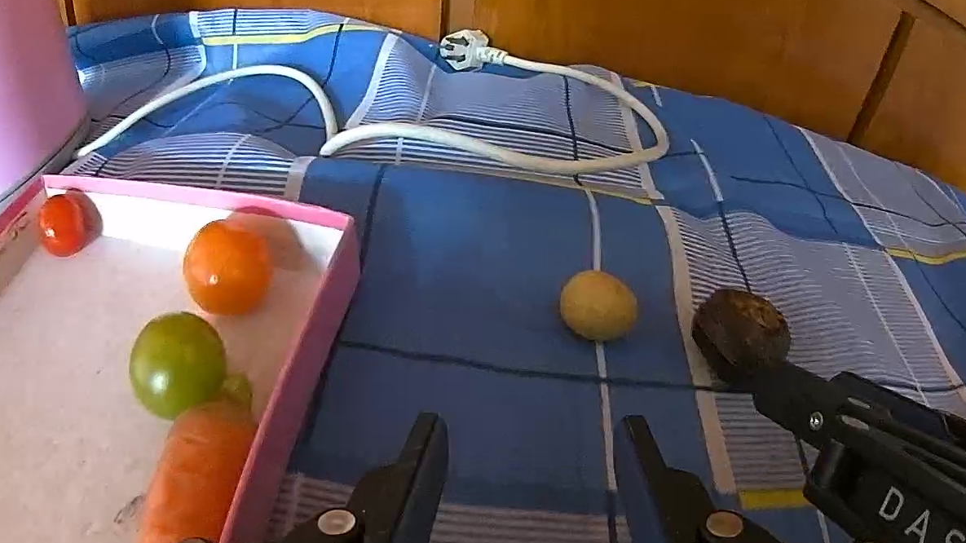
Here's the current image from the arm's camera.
- In the OpenGL convention, where the camera looks down the negative z axis, which object has the more negative z value, the green fruit @ (178,358) or the small yellow fruit @ (600,306)?
- The small yellow fruit.
- Seen from the camera, does reaching the green fruit @ (178,358) from its left put the hand between the small yellow fruit @ (600,306) and the green fruit @ (178,358)?
- No.
- In a nearest-first ordering of the green fruit @ (178,358) and the small yellow fruit @ (600,306) by distance from the camera, would placing the small yellow fruit @ (600,306) second be correct or wrong?
- Correct.
- Seen from behind a backlit sign showing this photo, does the green fruit @ (178,358) appear to the left or right of the small yellow fruit @ (600,306)?
- Right.
